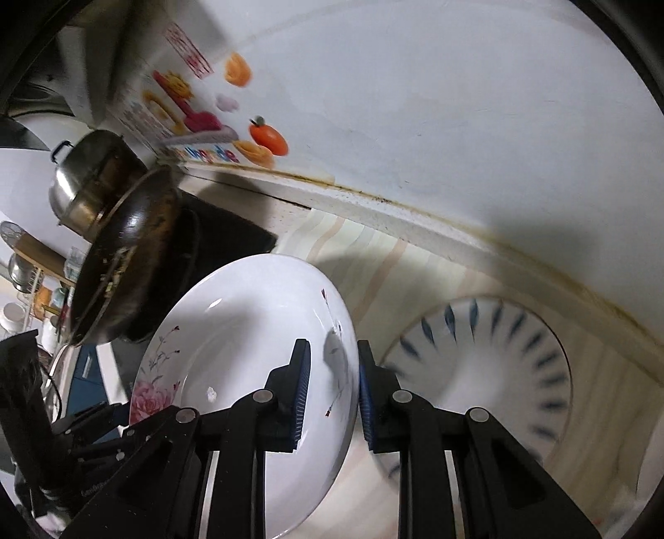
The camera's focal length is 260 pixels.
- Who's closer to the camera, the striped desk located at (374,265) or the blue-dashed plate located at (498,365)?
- The blue-dashed plate
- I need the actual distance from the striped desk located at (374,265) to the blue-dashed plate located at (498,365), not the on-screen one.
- 159 mm
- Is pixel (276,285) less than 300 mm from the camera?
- Yes
